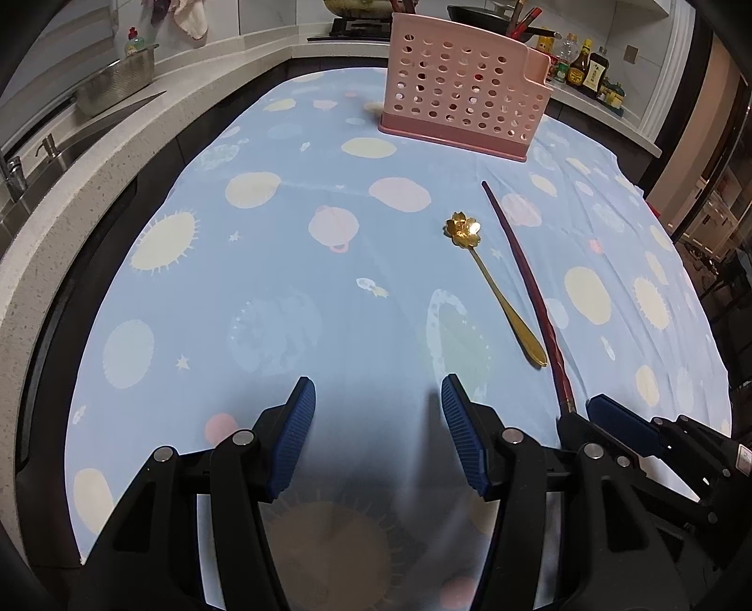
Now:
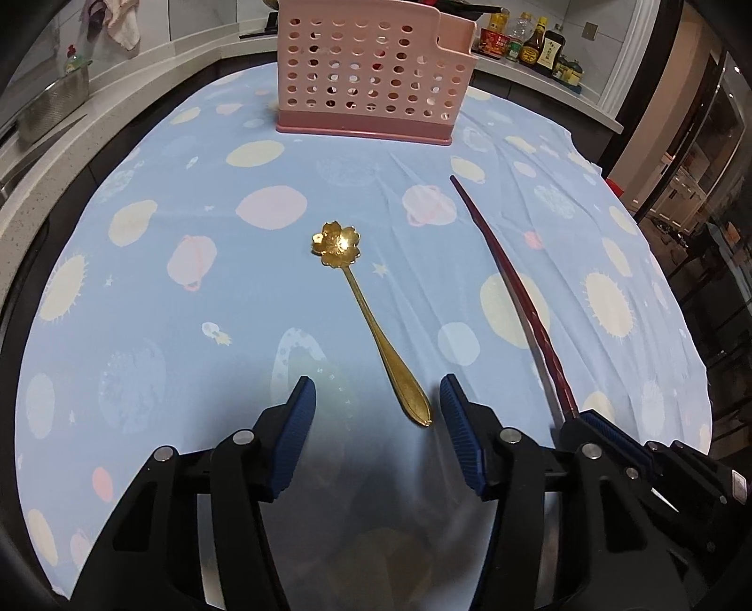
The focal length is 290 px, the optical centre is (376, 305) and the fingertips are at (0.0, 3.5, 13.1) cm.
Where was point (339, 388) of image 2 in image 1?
[480, 336]
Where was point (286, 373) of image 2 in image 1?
[438, 323]
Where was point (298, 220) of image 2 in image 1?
[427, 208]
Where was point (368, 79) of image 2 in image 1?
[467, 97]
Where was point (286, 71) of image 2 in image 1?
[396, 80]
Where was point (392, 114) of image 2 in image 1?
[483, 130]
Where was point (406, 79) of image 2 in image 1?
[497, 102]
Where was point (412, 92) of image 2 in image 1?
[501, 114]
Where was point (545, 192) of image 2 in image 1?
[601, 209]
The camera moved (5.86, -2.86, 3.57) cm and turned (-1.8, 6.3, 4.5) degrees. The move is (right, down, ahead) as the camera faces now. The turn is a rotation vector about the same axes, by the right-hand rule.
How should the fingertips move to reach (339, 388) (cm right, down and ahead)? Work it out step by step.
Match in image 1: (480, 336)
Lens distortion: small
With the camera's turn undone = (480, 336) rotated by (1.8, -6.3, -4.5) degrees = (447, 319)
Disparity in x = 447 - 339 = 108 px
Pixels from centre = 447 - 376 = 71 px
Depth = (focal length × move right - pixels from centre × move ahead) / disparity = (290 × 5.86 - 71 × 3.57) / 108 = (1699.4 - 253.47) / 108 = 1445.93 / 108 = 13.4 cm
Right of the camera ≈ -1.8 cm
Down from the camera ≈ 4.0 cm
Offset = (right, down, depth) - fingertips = (-1.8, 4.0, 13.4) - (0.0, 3.5, 13.1) = (-1.8, 0.5, 0.3) cm
If I closed now, would that point be between the fingertips? yes
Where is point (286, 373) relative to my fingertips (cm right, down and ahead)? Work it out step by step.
Match in image 1: (438, 323)
Lens distortion: small
With the camera's turn undone = (438, 323) rotated by (1.8, -6.3, -4.5) degrees = (406, 310)
Disparity in x = 406 - 286 = 120 px
Pixels from centre = 406 - 376 = 30 px
Depth = (focal length × move right - pixels from centre × move ahead) / disparity = (290 × 5.86 - 30 × 3.57) / 120 = (1699.4 - 107.1) / 120 = 1592.3 / 120 = 13.3 cm
Right of the camera ≈ -4.3 cm
Down from the camera ≈ 3.3 cm
Offset = (right, down, depth) - fingertips = (-4.3, 3.3, 13.3) - (0.0, 3.5, 13.1) = (-4.3, -0.2, 0.2) cm
If I closed now, would that point be between the fingertips? maybe
